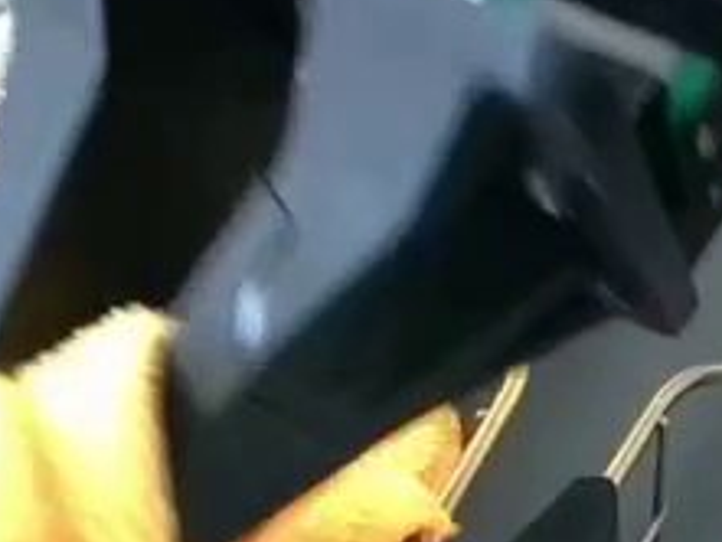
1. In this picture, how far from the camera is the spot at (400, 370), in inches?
About 4 inches.
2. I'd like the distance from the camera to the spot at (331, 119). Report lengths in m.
About 0.10 meters.
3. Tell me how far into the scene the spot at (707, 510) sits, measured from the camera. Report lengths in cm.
About 32 centimeters.
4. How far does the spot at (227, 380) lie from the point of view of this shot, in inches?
About 4 inches.
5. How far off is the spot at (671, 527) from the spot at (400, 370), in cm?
About 24 centimeters.
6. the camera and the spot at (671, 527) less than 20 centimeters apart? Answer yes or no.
No.
